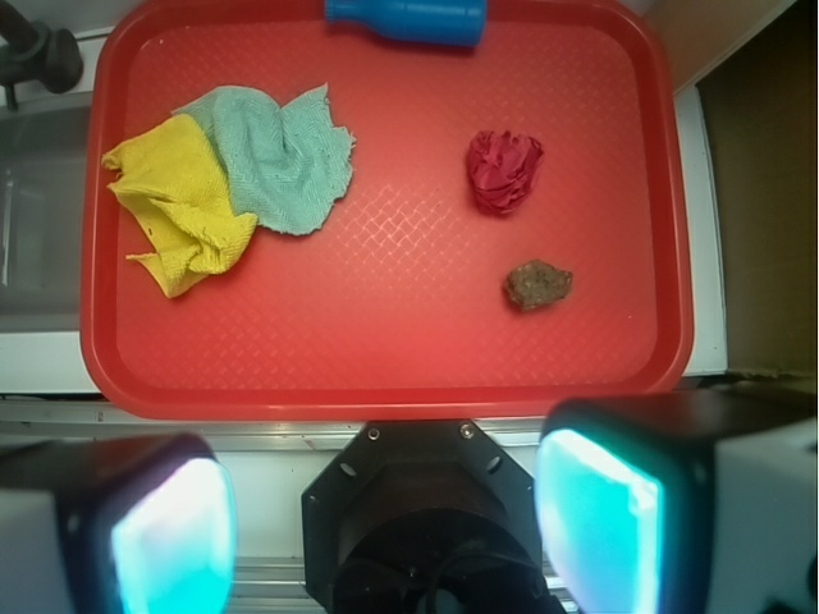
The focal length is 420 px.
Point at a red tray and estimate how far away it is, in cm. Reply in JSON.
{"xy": [383, 346], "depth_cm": 28.4}
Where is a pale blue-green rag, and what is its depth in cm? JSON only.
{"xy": [278, 152], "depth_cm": 27.0}
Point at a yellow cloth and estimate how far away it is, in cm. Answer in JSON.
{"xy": [181, 201], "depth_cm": 25.3}
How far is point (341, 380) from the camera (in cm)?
28.3
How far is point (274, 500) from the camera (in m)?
0.284
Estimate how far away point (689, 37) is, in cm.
26.1
